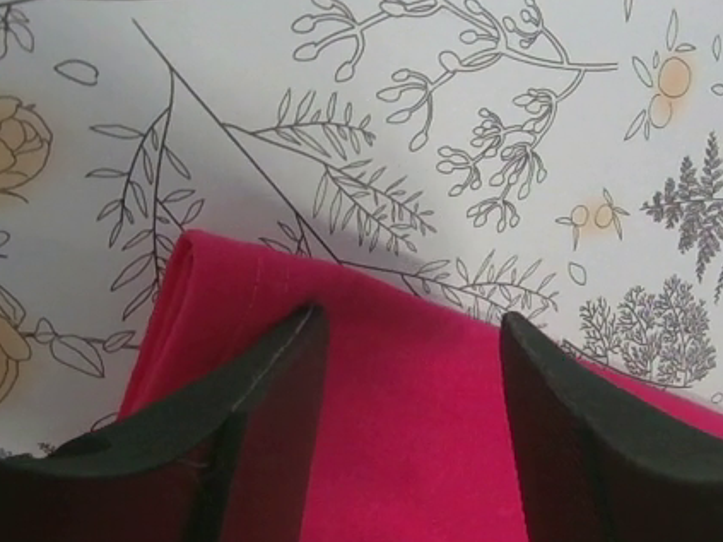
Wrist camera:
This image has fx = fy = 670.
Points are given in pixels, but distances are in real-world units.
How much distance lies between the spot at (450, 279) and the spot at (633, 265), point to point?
~6.3 centimetres

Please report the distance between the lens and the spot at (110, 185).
Somewhere near 13.0 centimetres.

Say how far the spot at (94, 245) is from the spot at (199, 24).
About 4.7 centimetres.

